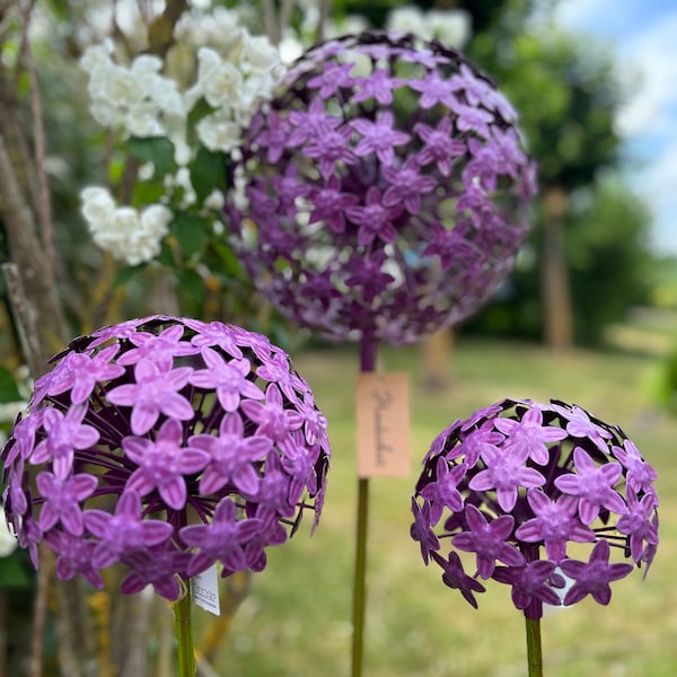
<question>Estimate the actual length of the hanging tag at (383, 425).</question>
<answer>0.077 m.</answer>
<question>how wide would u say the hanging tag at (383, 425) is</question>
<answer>0.038 m.</answer>
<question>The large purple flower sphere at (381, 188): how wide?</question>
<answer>0.224 m.</answer>
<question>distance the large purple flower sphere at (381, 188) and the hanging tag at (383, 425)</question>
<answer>0.181 m.</answer>
